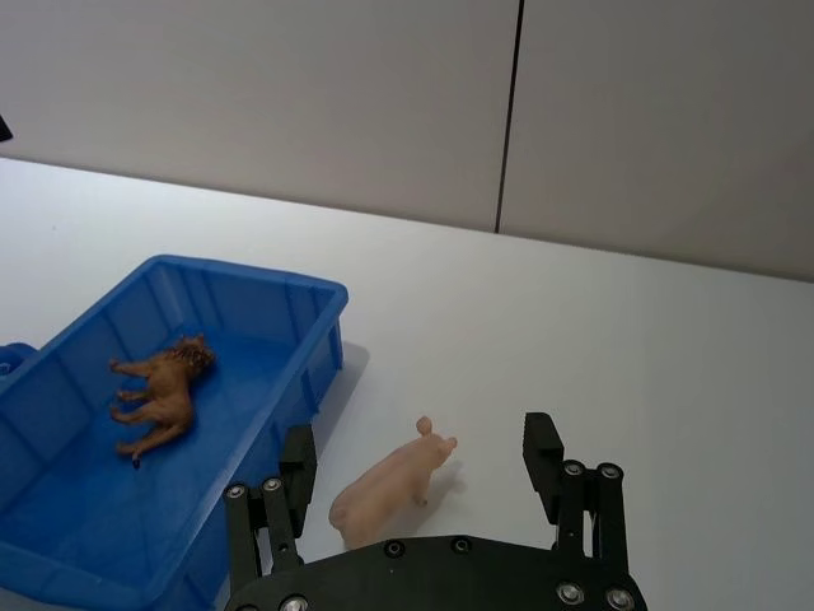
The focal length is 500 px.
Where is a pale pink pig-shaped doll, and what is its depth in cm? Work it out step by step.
Pixel: (397, 480)
Edges: (342, 537), (446, 439)
Size in the image = √((446 - 342)² + (537 - 439)²) = 143 px
Real size ≈ 8.3 cm
Depth = focal length × real size / size in the image = 500 × 8.3 / 143 = 29.0 cm
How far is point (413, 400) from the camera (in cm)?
39.3
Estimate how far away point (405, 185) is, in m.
0.590
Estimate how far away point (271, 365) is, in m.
0.416
